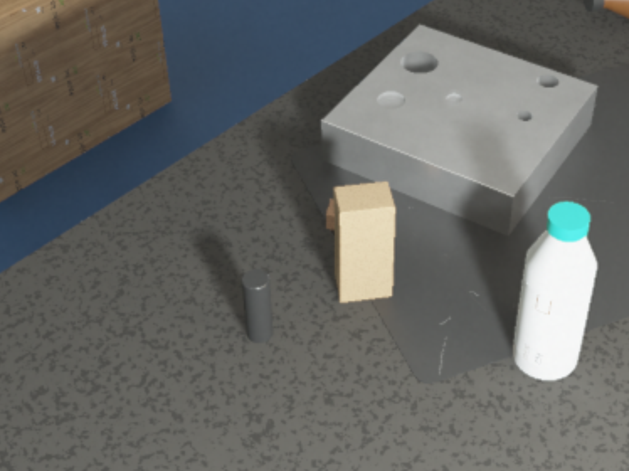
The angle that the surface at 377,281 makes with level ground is 90 degrees.
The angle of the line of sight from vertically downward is 46 degrees.
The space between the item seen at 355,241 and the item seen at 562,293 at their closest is 11 cm.
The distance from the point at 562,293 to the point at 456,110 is 30 cm.
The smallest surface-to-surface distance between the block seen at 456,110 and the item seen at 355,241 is 10 cm.
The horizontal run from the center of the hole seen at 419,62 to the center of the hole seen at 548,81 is 13 cm.
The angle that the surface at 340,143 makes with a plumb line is 0 degrees.
